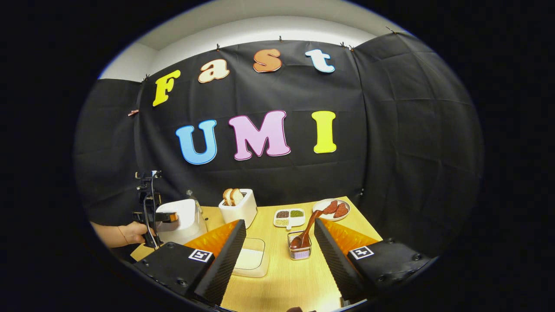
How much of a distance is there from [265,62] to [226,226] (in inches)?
41.61

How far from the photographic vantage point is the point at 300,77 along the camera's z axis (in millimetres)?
779

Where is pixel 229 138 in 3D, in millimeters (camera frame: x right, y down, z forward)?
(-310, -150, 835)

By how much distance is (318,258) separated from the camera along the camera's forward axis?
0.348 m

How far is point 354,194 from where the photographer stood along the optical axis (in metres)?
0.916

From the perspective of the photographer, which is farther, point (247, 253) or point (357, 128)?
point (357, 128)

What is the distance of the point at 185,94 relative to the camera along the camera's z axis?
74.0 centimetres

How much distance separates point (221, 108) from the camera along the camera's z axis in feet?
2.622

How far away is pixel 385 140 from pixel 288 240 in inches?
34.20

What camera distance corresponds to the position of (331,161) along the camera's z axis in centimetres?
86.9

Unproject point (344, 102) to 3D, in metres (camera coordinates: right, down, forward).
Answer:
(0.452, -0.438, 0.812)

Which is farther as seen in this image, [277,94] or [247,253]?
[277,94]

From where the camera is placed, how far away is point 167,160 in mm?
792

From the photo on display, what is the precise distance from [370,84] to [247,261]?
53.52 inches

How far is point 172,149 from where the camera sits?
31.28 inches

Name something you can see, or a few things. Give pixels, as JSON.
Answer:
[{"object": "clear chopstick holder", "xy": [299, 250]}, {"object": "table", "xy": [286, 277]}]

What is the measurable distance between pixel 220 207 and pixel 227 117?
0.609 metres
